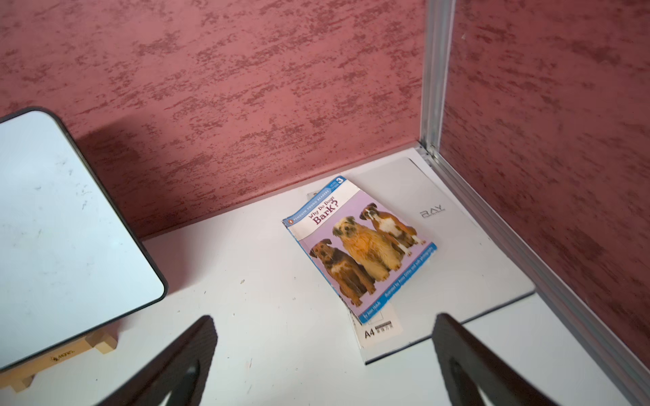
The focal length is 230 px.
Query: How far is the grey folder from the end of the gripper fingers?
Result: The straight-line distance between the gripper tips and the grey folder is 32.0 cm.
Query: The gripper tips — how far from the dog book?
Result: Measured at the fingertips, my distance to the dog book is 27.9 cm.
